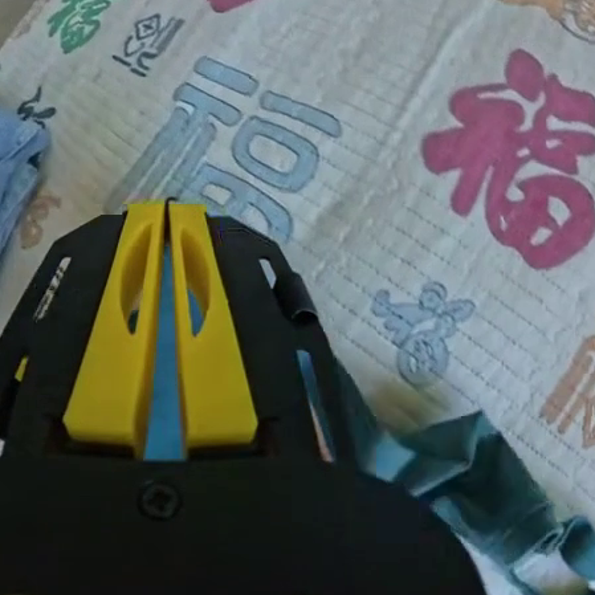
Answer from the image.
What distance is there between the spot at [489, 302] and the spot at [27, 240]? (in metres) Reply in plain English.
I'd say 0.386 meters.
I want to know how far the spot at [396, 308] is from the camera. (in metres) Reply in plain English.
Roughly 0.241 meters.
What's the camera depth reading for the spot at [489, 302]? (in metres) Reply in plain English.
Approximately 0.232 meters.
